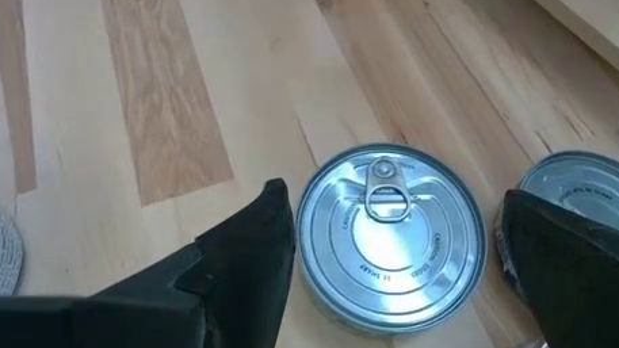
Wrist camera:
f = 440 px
- Along the approach direction, how far is the silver-lidded tin at <392, 240> past the fingertips? Answer in a sentence.
- Along where the gripper points, the separation between its tips and the silver-lidded tin at <392, 240> is 2.6in.
